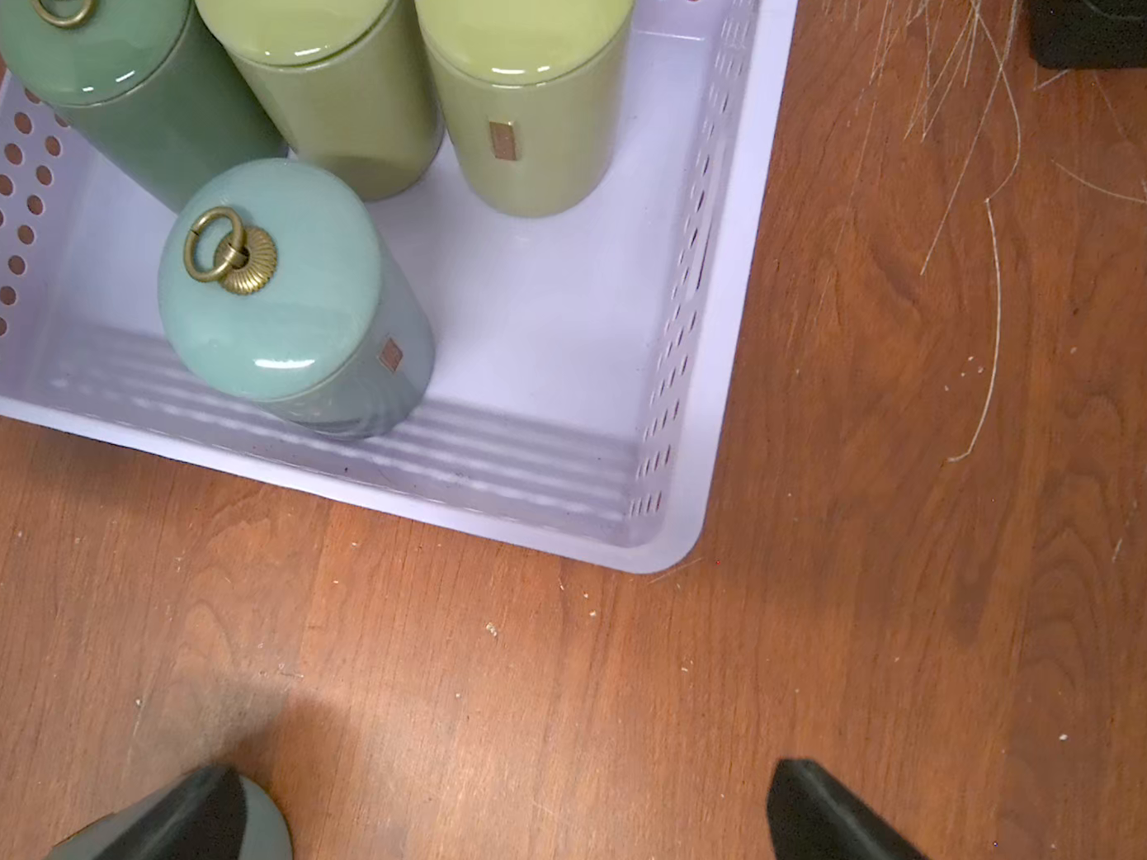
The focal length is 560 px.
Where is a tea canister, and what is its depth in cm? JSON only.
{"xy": [527, 59], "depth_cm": 18.4}
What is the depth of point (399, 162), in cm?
25.7
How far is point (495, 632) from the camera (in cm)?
25.2
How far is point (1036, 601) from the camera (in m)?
0.23
